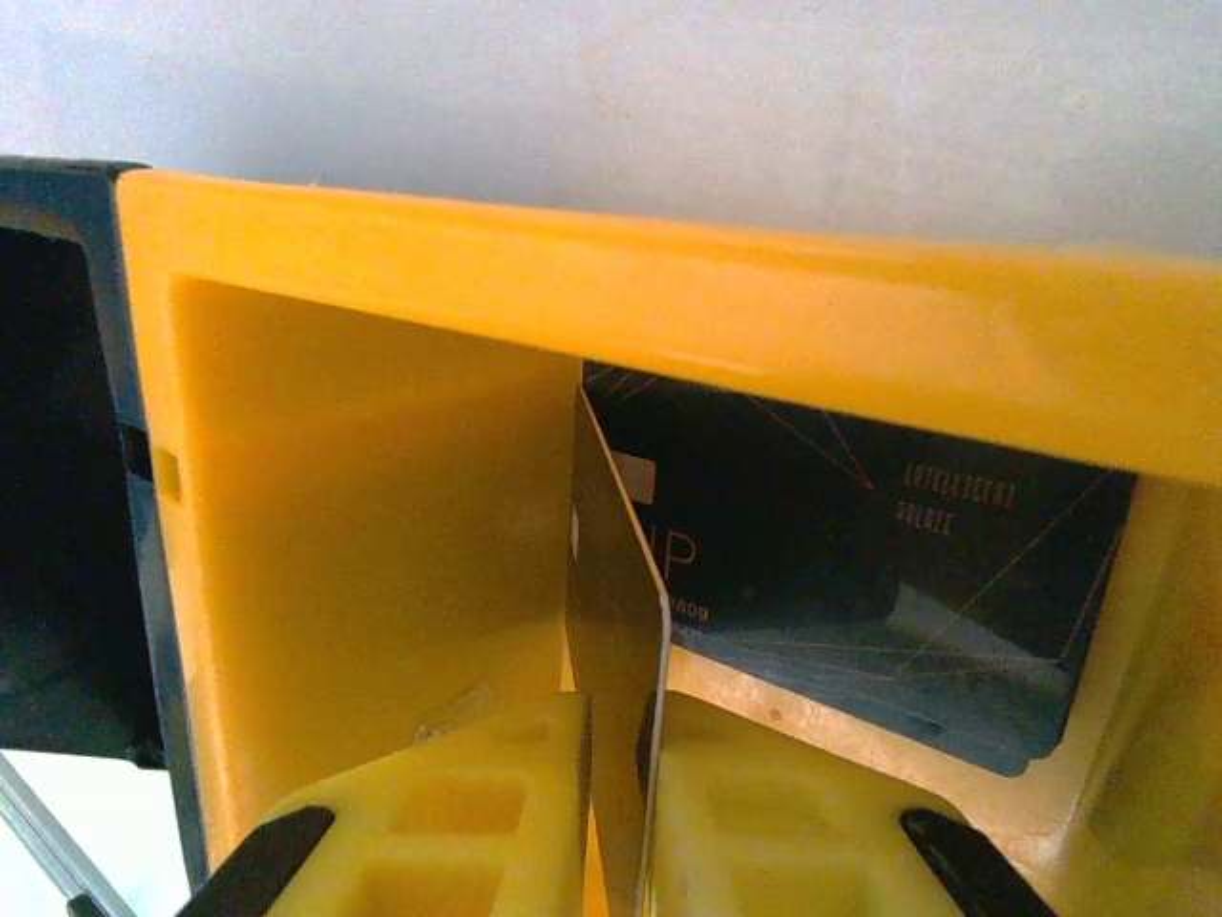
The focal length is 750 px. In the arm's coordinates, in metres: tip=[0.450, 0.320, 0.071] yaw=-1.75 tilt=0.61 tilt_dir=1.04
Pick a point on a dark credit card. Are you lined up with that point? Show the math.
Dark credit card: pixel (621, 631)
Where the gripper would land if it went straight down: (643, 703)
Offset right in the image ≈ -0.006 m
Offset up in the image ≈ 0.008 m
Image right, in the arm's axes = (cos(yaw), sin(yaw)) = (cos(-1.75), sin(-1.75)) = (-0.178, -0.984)
Image up, in the arm's axes = (-sin(yaw), cos(yaw)) = (0.984, -0.178)
Move = offset right · image right + offset up · image up = -0.006 · (-0.178, -0.984) + 0.008 · (0.984, -0.178) = (0.009, 0.004) m
Target = tip + move = (0.450, 0.320) + (0.009, 0.004) = (0.459, 0.324) m
Distance to move = √(0.009² + 0.004²) = 0.010 m
Lined up (within 0.02 m)? 0.010 < 0.02, so yes
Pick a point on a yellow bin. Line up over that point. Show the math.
Yellow bin: pixel (344, 574)
Where the gripper would land if it went straight down: (643, 703)
Offset right in the image ≈ -0.044 m
Offset up in the image ≈ 0.012 m
Image right, in the arm's axes = (cos(yaw), sin(yaw)) = (cos(-1.75), sin(-1.75)) = (-0.178, -0.984)
Image up, in the arm's axes = (-sin(yaw), cos(yaw)) = (0.984, -0.178)
Move = offset right · image right + offset up · image up = -0.044 · (-0.178, -0.984) + 0.012 · (0.984, -0.178) = (0.020, 0.041) m
Target = tip + move = (0.450, 0.320) + (0.020, 0.041) = (0.470, 0.361) m
Distance to move = √(0.020² + 0.041²) = 0.046 m
Lined up already (within 0.02 m)? 0.046 ≥ 0.02, so no
